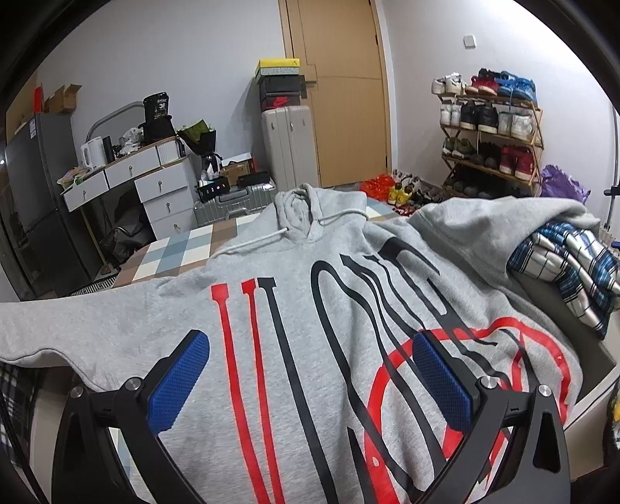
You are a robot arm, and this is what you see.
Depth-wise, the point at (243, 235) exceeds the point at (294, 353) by 18 cm.
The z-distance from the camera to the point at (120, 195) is 105 cm.
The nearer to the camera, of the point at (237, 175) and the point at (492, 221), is the point at (492, 221).
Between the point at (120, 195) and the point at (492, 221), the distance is 164 cm.
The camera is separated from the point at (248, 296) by 25 cm.
